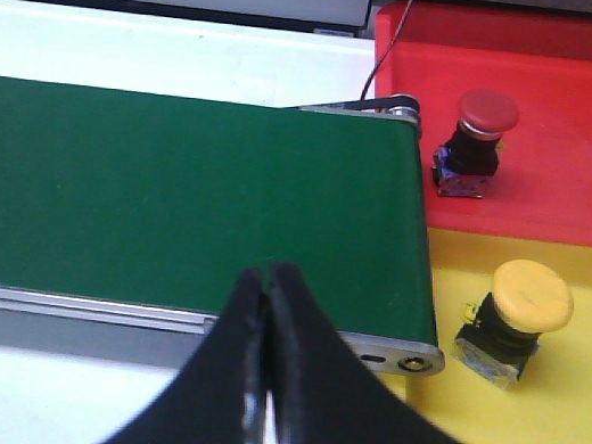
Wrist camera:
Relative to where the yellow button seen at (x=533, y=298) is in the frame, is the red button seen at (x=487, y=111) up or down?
Up
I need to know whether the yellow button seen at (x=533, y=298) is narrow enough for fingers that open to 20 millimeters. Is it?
No
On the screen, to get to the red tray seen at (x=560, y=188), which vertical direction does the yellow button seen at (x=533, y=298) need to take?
Up
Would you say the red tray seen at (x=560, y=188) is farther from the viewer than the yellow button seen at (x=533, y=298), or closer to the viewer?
Farther
